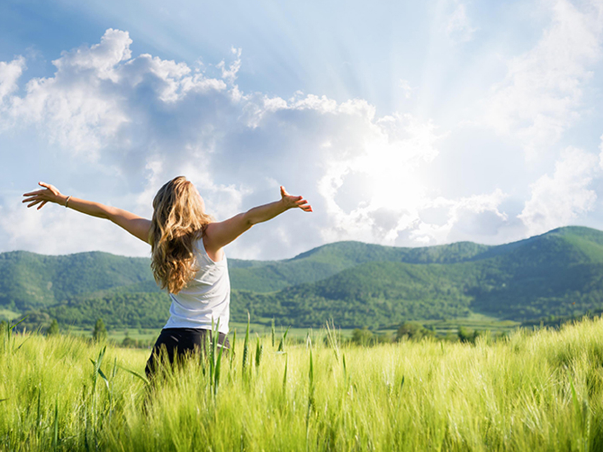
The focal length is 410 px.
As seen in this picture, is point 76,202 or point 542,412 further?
point 76,202

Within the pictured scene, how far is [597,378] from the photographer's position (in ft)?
10.8

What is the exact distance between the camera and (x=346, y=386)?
2426 millimetres

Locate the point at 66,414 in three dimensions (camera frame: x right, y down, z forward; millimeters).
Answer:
(-1712, 1372, 2978)

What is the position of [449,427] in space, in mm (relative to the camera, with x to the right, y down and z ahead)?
(713, 969, 1962)

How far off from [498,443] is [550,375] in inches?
69.0

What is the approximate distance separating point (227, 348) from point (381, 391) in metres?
1.07

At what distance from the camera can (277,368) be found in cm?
250

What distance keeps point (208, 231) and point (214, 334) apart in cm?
93

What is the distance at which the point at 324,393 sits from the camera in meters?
2.34

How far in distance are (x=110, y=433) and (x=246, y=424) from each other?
739mm

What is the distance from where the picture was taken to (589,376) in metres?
3.43

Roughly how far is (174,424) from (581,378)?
2.93 metres

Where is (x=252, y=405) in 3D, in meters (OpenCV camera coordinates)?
(-0.23, 0.85, 1.94)

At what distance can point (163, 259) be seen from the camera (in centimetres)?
318

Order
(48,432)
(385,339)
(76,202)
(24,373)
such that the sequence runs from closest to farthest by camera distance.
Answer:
1. (48,432)
2. (24,373)
3. (76,202)
4. (385,339)

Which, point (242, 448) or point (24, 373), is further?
point (24, 373)

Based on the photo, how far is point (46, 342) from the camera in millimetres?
5077

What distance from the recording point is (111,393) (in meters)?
2.51

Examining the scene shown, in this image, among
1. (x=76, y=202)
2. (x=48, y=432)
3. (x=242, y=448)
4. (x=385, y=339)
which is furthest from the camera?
(x=385, y=339)

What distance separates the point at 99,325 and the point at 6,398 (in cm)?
6007

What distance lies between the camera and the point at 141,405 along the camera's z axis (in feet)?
8.46

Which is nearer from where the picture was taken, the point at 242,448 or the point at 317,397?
the point at 242,448
